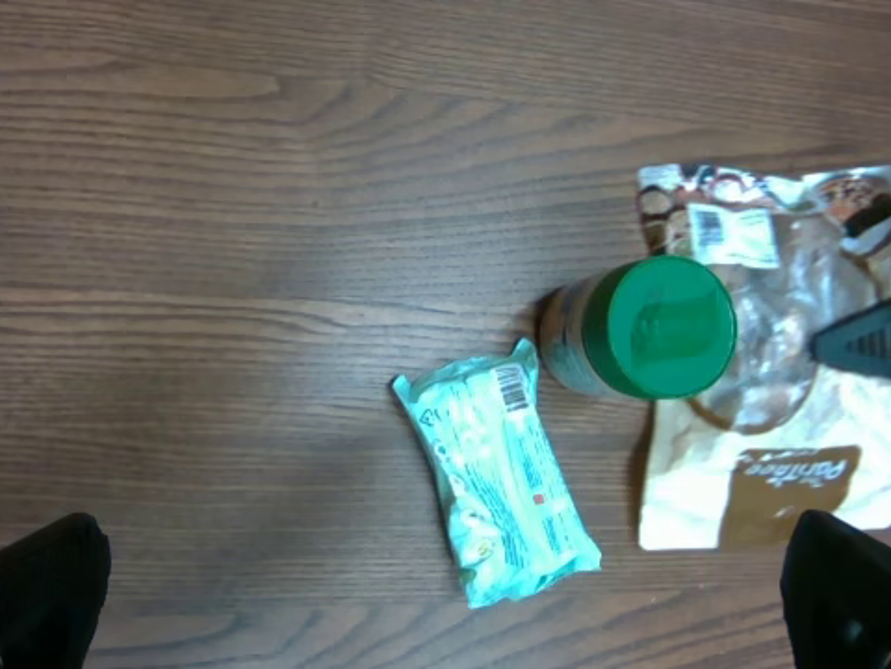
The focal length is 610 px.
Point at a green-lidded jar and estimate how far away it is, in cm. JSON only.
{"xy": [639, 324], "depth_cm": 26.7}
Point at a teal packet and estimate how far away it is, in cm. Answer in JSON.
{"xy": [520, 539], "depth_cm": 30.9}
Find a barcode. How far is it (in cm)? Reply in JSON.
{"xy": [507, 372], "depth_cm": 32.0}
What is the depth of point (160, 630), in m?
0.300
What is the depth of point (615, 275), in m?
0.274
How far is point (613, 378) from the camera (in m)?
0.272
